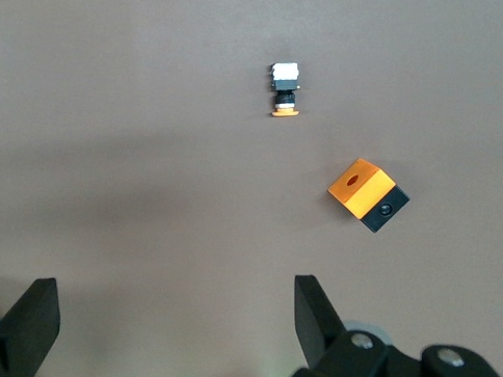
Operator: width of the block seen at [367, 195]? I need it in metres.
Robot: It measures about 0.090 metres.
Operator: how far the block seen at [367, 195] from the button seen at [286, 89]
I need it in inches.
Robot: They're about 7.3 inches apart.
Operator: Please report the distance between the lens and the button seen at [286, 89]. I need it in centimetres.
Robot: Approximately 58.0 centimetres.
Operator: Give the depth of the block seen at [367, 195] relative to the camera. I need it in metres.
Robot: Close to 0.557 metres.
